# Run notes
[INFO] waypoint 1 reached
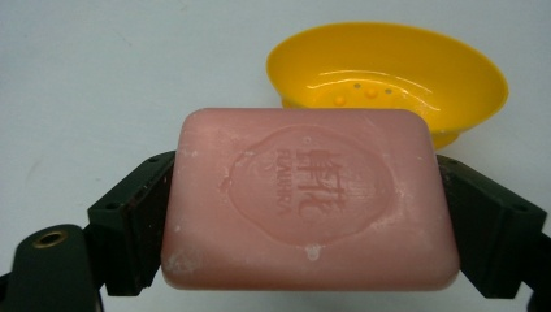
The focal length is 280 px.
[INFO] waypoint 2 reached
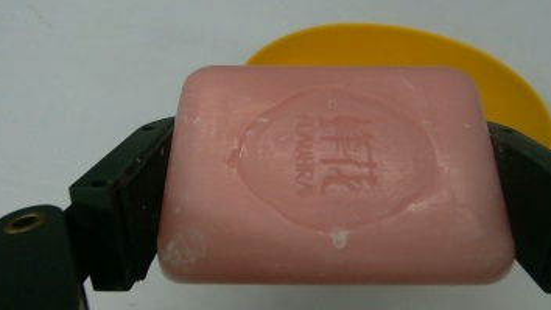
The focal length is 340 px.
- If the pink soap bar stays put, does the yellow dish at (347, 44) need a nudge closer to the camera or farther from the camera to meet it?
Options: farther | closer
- closer
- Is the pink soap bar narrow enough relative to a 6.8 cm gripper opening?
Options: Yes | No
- Yes
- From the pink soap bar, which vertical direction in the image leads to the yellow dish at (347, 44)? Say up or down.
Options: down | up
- up
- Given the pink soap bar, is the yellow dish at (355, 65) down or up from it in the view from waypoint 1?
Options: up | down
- up
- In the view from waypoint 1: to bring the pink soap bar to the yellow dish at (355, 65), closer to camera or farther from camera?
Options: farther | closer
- farther
